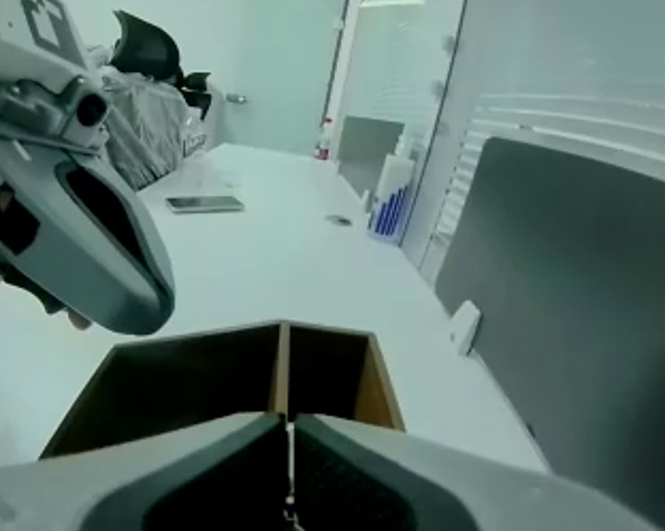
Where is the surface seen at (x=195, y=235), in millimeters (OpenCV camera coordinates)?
(-251, -54, 556)

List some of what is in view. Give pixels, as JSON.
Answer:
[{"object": "open brown wooden box-shaped container", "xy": [384, 382]}]

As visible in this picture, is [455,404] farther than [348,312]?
No

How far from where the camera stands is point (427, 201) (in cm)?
63.0

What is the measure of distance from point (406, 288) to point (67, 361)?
0.503m

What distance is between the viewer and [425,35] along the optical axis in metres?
0.697

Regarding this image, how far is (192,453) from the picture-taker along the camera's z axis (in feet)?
0.237

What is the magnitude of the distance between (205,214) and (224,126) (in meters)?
2.074

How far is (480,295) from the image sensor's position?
411mm

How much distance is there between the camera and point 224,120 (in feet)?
7.696

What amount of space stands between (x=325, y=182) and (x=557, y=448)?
1.015 metres

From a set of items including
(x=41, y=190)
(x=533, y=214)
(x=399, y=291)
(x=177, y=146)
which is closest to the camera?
(x=41, y=190)

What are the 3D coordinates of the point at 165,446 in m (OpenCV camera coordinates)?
(-0.043, 0.049, 0.073)

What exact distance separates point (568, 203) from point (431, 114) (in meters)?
0.442

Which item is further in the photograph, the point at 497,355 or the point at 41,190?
the point at 497,355

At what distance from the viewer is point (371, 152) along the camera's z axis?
99.4cm

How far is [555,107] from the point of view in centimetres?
34.5

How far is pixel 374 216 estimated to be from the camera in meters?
0.705
